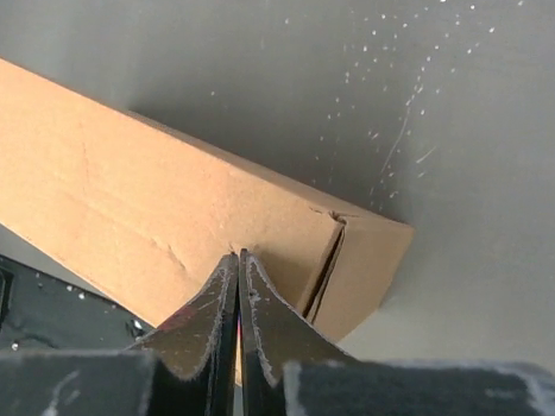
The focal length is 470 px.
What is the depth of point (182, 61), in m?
0.382
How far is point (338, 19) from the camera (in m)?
0.325
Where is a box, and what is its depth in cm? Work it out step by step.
Position in the image: (137, 205)
Endpoints: (84, 279), (149, 122)
Size in pixels = sqrt((149 - 84)^2 + (279 - 122)^2) = 170 px
Real size ≈ 6.3 cm
Distance = focal length * real size / size in pixels = 470 * 6.3 / 170 = 17.4 cm
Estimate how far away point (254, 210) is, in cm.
15.0
